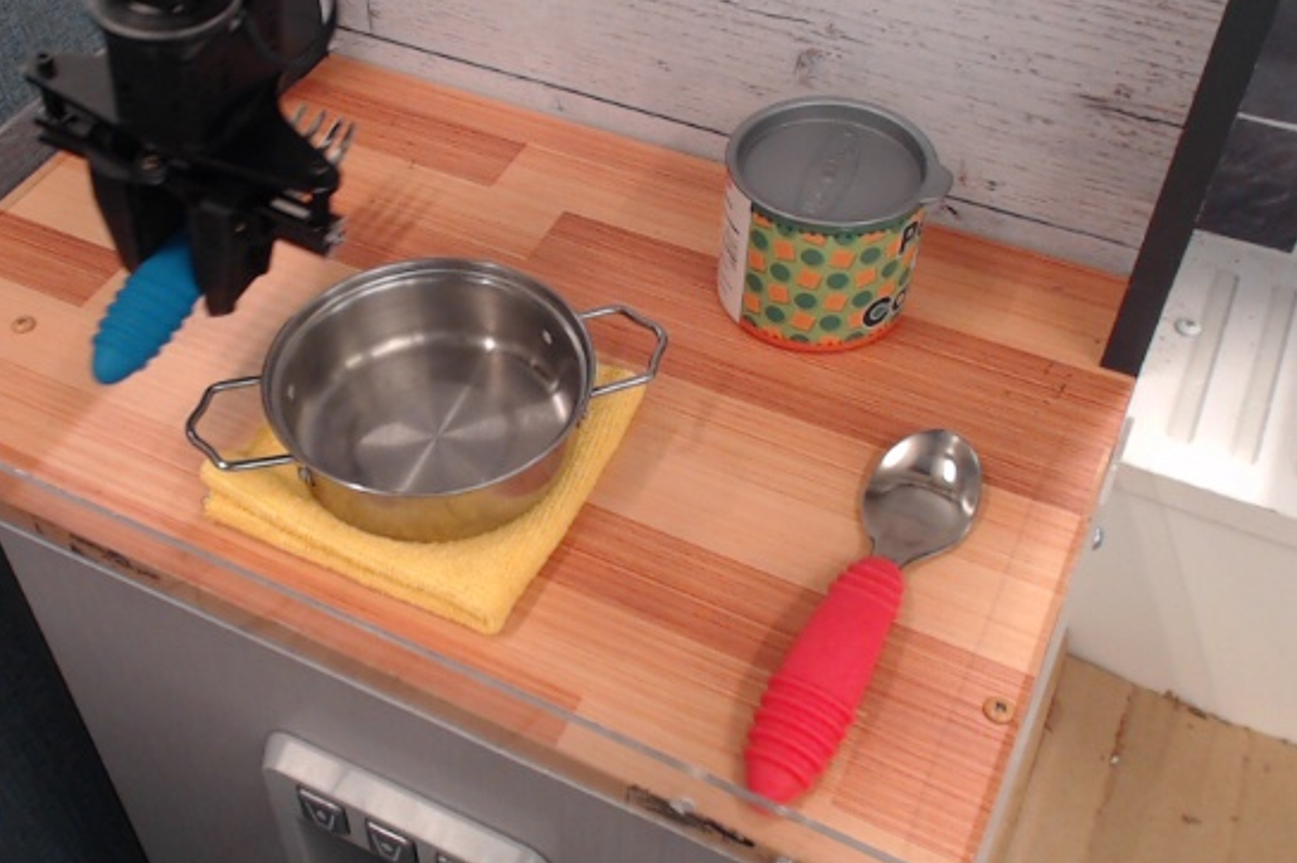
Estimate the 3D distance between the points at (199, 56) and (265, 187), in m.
0.052
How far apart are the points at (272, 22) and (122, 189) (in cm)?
6.7
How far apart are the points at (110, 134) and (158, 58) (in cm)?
5.0
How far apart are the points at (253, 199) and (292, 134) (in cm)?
2.2
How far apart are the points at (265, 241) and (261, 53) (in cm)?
6.5
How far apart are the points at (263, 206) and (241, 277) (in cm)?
2.7
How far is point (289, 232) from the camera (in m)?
0.426
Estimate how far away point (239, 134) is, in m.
0.417
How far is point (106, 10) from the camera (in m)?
0.376
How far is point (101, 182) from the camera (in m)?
0.431
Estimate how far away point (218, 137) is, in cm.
41.4
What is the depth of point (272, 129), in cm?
41.9
